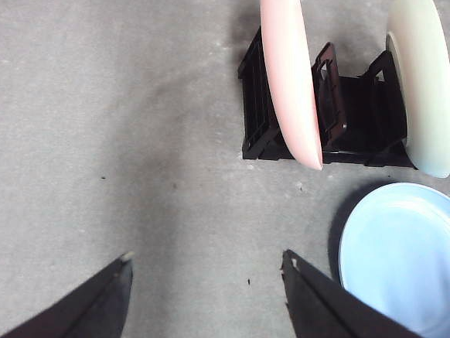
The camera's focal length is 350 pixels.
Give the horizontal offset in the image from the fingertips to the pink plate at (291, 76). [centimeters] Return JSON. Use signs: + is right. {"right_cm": 6.4}
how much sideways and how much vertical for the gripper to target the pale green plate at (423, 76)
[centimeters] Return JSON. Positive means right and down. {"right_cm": 18.1, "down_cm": -4.7}
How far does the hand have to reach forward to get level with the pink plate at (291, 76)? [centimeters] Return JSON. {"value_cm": 18.1}
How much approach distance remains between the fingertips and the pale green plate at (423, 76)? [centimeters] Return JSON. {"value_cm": 20.5}
